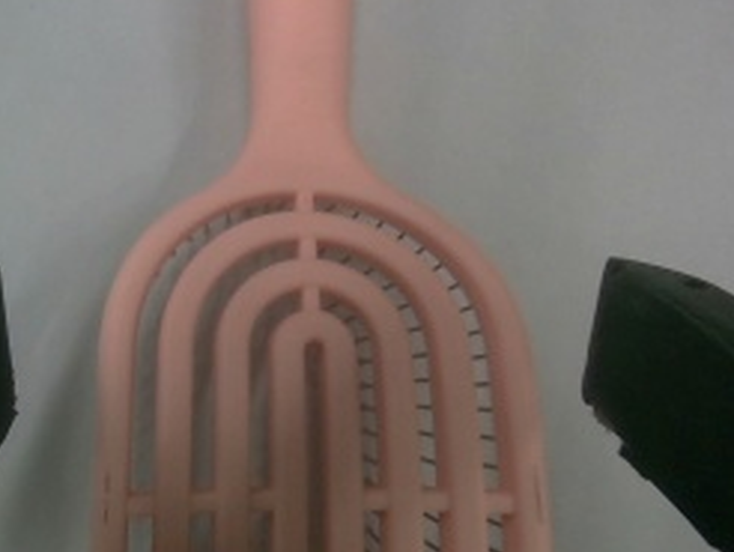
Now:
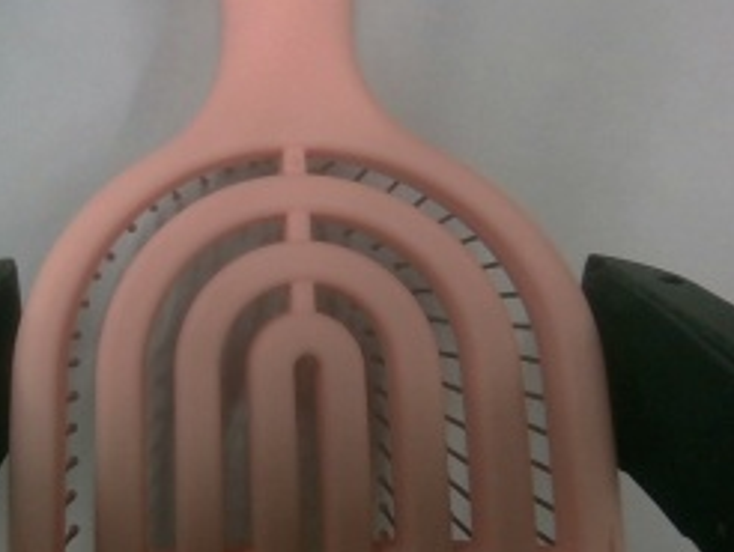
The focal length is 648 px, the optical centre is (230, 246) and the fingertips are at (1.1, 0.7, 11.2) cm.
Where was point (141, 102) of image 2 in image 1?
[179, 161]
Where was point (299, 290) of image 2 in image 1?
[308, 294]
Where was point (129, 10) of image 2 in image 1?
[174, 90]
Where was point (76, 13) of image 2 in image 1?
[132, 89]
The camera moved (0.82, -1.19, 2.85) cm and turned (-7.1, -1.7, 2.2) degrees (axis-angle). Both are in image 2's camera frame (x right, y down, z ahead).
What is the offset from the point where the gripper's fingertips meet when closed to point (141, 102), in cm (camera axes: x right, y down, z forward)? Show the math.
Same point in image 1: (179, 161)
Lens distortion: small
Without the rotation = (179, 161) rotated by (7.1, 1.7, -2.2) degrees = (192, 80)
Shift in x = 192 - 141 = 51 px
Pixels from centre = 192 - 230 = -38 px
Depth = (focal length * move right - pixels from centre * move ahead) / shift = (648 * 0.82 - (-38) * 2.85) / 51 = (531.36 - (-108.3)) / 51 = 639.66 / 51 = 12.5 cm
Right of the camera = (x - centre x) * depth / focal length = (141 - 230) * 12.5 / 648 = -1.7 cm
Down from the camera = (y - centre y) * depth / focal length = (102 - 246) * 12.5 / 648 = -2.8 cm
From the fingertips = (right, down, depth) - fingertips = (-1.7, -2.8, 12.5) - (1.1, 0.7, 11.2) = (-2.8, -3.5, 1.3) cm
Between the fingers? no
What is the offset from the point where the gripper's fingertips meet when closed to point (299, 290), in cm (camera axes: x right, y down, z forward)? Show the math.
Same point in image 1: (308, 294)
Lens distortion: small
Without the rotation = (308, 294) rotated by (7.1, 1.7, -2.2) degrees = (328, 210)
Shift in y = 210 - 290 = -80 px
Pixels from centre = 210 - 246 = -36 px
Depth = (focal length * move down - pixels from centre * move ahead) / shift = (648 * (-1.19) - (-36) * 2.85) / (-80) = (-771.12 - (-102.6)) / (-80) = -668.52 / (-80) = 8.4 cm
Right of the camera = (x - centre x) * depth / focal length = (299 - 230) * 8.4 / 648 = 0.9 cm
Down from the camera = (y - centre y) * depth / focal length = (290 - 246) * 8.4 / 648 = 0.6 cm
From the fingertips = (right, down, depth) - fingertips = (0.9, 0.6, 8.4) - (1.1, 0.7, 11.2) = (-0.2, -0.1, -2.8) cm
Between the fingers? maybe
